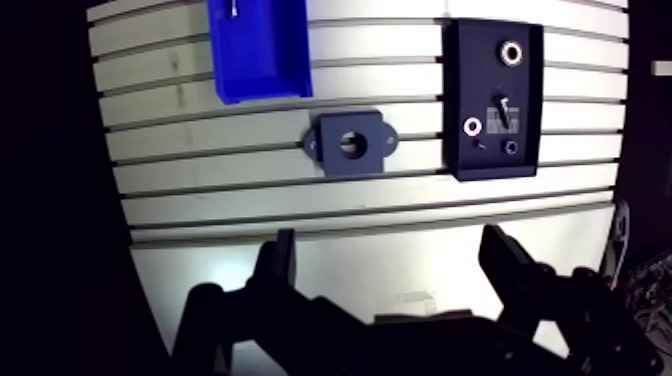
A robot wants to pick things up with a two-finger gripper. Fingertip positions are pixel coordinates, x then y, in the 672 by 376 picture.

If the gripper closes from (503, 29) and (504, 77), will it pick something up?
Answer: Yes

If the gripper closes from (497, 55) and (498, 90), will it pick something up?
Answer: No

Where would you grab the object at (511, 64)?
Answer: [[509, 74], [510, 33]]

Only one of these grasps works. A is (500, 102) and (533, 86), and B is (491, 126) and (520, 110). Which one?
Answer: B

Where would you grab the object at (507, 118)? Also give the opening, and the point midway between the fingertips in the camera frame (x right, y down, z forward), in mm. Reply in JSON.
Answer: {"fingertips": [[491, 117], [516, 105]], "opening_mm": 42, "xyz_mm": [244, -108, 463]}

